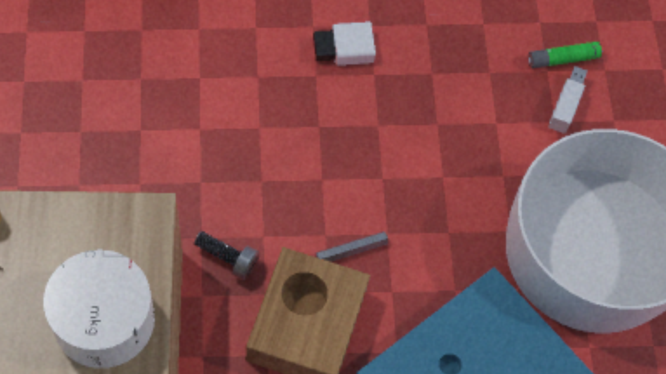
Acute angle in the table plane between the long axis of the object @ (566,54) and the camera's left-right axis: 12 deg
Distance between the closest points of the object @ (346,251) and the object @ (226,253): 3.2 cm
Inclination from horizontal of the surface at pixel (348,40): 0 deg
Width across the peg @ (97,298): 5.0 cm
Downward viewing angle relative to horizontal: 63 deg
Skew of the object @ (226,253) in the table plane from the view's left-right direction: 28 deg
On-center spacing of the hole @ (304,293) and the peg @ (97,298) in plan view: 10.7 cm
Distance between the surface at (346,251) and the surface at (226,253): 6.8 cm
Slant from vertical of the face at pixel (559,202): 90 deg
